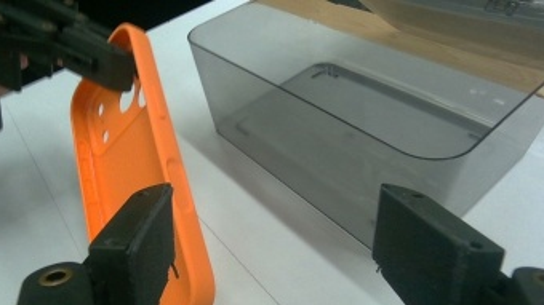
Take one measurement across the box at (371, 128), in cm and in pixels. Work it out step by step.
Physical span ~ 24.0 cm
Edge pixels: (206, 95), (518, 158)
Apparent span = sqrt((518 - 206)**2 + (158 - 95)**2) = 318 px
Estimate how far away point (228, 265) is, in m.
0.25
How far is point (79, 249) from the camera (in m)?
0.28
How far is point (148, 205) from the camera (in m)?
0.08
